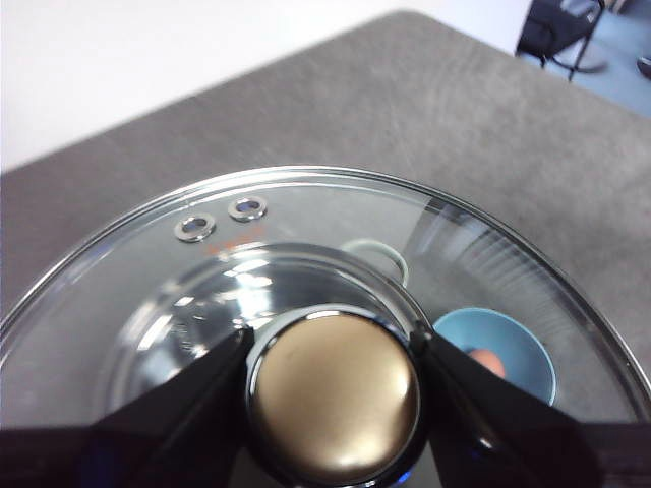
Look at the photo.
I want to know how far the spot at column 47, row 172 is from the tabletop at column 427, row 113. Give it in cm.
Approximately 57 centimetres.
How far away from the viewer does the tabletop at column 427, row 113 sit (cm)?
Approximately 76 centimetres.
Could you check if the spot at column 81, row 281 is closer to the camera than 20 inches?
Yes.
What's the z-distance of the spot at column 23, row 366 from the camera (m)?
Approximately 0.16 metres.
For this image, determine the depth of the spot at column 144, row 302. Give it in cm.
Approximately 17 centimetres.
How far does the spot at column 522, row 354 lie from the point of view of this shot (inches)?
Approximately 18 inches.
